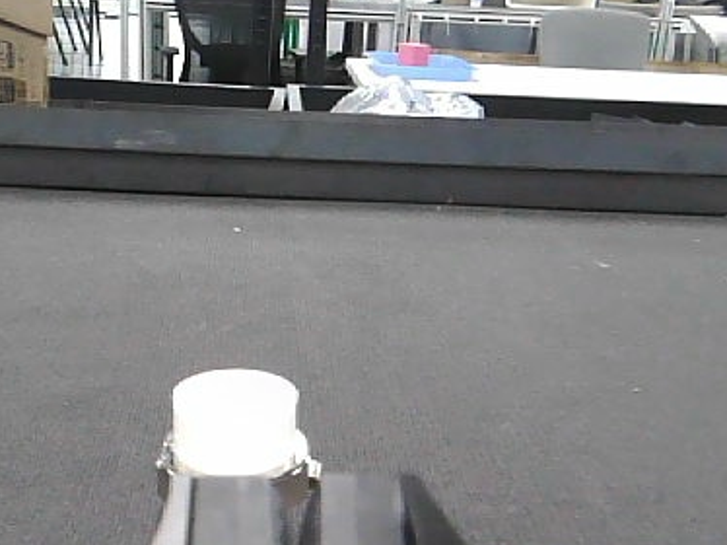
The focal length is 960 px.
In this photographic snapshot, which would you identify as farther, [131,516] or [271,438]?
[131,516]

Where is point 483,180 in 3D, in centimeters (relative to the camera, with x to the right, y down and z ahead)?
(11.6, -9.0, 94.8)

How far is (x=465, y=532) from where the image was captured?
40.8 cm

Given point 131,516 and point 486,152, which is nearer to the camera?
point 131,516

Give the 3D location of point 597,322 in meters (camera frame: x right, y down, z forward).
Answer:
(0.158, 0.034, 0.668)

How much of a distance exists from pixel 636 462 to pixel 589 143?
517mm

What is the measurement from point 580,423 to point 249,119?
1.662ft

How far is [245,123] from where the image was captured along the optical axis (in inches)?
36.01

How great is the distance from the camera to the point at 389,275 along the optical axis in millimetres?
738

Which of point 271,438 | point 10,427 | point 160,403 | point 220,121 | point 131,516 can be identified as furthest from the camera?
point 220,121

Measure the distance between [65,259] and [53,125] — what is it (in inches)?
8.96

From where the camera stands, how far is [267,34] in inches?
73.91

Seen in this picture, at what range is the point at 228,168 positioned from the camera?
0.926 meters

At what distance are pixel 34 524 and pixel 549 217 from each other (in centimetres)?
63.5

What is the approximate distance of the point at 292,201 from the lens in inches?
36.42

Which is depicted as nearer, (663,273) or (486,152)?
(663,273)

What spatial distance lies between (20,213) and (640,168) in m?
0.582

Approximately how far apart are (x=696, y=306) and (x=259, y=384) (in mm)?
524

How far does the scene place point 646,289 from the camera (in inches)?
29.21

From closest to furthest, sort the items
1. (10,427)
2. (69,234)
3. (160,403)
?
(10,427), (160,403), (69,234)

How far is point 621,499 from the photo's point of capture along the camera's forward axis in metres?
0.447

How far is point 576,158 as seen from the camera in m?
0.947

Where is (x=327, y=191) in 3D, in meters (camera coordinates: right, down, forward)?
(-0.035, -0.079, 0.938)
